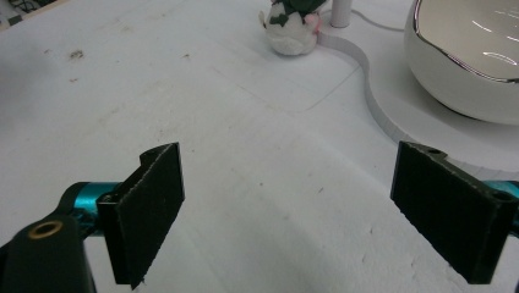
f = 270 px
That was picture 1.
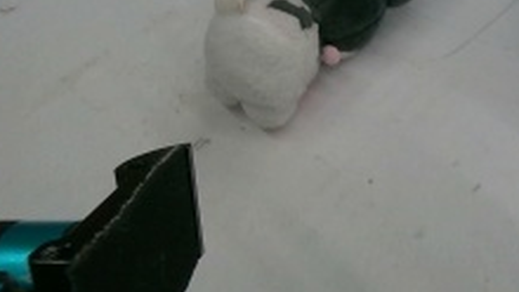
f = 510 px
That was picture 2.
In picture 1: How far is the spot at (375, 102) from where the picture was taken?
The estimated depth of the spot at (375, 102) from the camera is 8.8 inches.
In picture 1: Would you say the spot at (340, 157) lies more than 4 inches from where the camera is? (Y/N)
Y
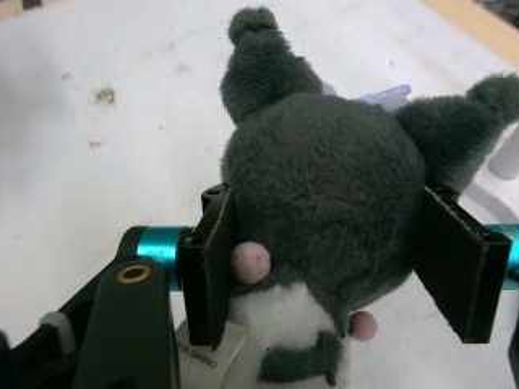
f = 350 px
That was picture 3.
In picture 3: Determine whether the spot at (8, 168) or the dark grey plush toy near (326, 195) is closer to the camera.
Between the spot at (8, 168) and the dark grey plush toy near (326, 195), the one that comes first in depth is the dark grey plush toy near (326, 195).
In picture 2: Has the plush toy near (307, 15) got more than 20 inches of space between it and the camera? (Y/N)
N
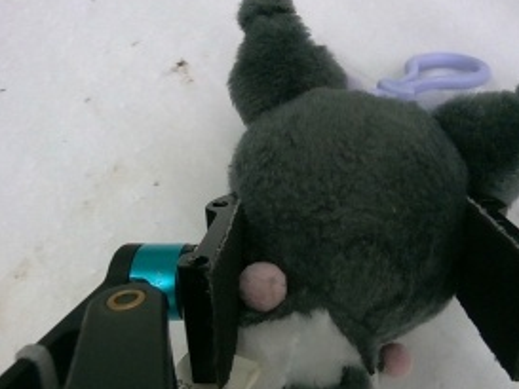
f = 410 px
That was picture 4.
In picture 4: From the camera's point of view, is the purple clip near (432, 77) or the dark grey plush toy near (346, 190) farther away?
As for the dark grey plush toy near (346, 190) and the purple clip near (432, 77), the farther away is the purple clip.
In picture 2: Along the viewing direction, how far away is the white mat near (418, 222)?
The distance between the lens and the white mat near (418, 222) is 7.7 inches.
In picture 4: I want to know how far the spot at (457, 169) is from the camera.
The range from the camera to the spot at (457, 169) is 3.0 inches.
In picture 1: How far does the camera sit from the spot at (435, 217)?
Relative to the camera, the spot at (435, 217) sits at a depth of 3.2 inches.
